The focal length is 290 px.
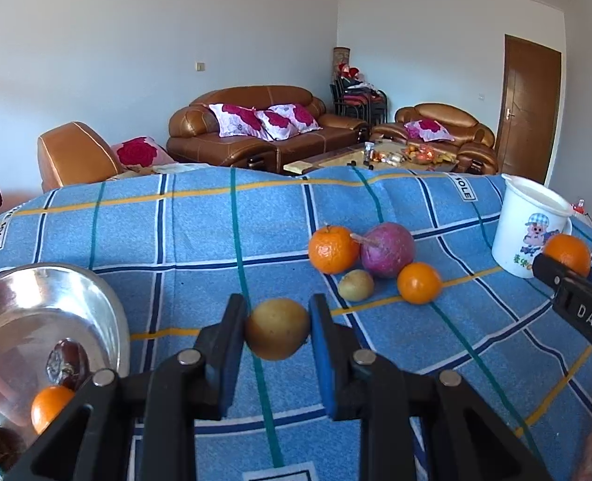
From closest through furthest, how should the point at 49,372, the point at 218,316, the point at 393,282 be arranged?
1. the point at 49,372
2. the point at 218,316
3. the point at 393,282

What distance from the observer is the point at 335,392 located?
6.6 cm

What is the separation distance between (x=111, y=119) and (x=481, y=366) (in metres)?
2.566

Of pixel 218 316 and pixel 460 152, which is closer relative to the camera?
pixel 218 316

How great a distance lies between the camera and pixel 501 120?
2.896 m

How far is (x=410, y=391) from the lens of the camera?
0.218 feet

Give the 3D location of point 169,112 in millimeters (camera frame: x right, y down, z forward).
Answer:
(-1135, -1159, 2229)

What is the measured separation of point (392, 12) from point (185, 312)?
4609 millimetres

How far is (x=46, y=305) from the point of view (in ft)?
0.600

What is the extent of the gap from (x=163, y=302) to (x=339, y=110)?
13.090 ft

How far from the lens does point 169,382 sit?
61mm

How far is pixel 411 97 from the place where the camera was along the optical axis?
345.2cm

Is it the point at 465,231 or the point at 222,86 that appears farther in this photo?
the point at 222,86

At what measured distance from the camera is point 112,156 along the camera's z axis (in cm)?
97.0

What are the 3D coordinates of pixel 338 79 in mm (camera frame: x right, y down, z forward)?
(627, -2219, 3507)

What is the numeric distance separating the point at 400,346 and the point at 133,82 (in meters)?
2.593

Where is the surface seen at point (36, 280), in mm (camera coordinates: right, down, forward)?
(-237, 40, 181)

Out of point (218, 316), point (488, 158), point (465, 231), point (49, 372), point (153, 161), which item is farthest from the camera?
point (488, 158)

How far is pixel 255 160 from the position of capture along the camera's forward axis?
201.9cm

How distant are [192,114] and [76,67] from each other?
1.122 meters

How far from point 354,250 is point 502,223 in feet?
0.646

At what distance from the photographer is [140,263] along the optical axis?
24.9 cm

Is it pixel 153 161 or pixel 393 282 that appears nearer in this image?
pixel 393 282
